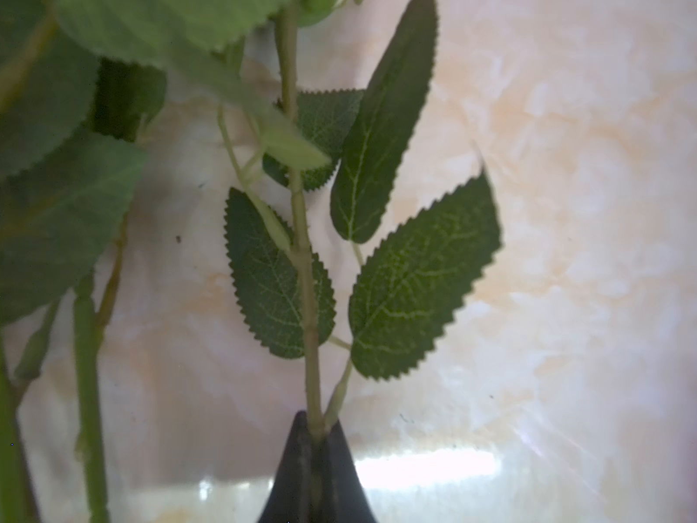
If I'm looking through this camera, how far away is the spot at pixel (x=510, y=131)?
(A) 16.0 cm
(B) 11.4 cm
(C) 22.5 cm
(D) 31.6 cm
(B)
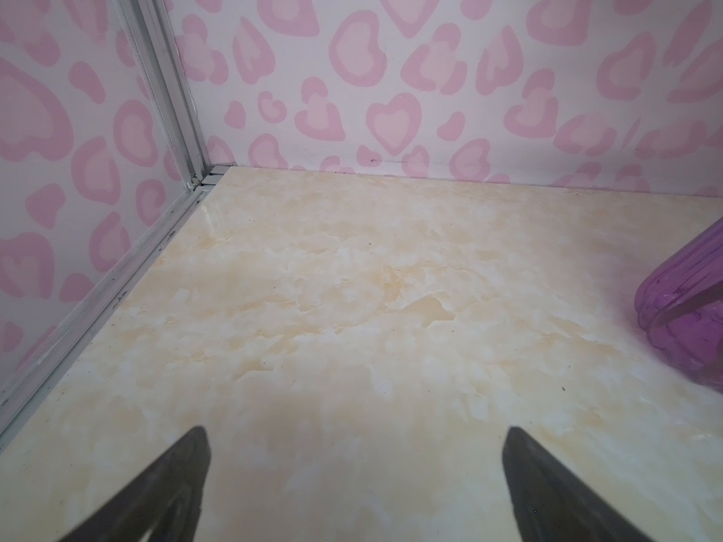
If I'm looking through this camera, how far away is the spot at pixel (x=269, y=48)?
(A) 22.8 cm
(B) 95.5 cm
(C) 59.3 cm
(D) 36.8 cm
(D)
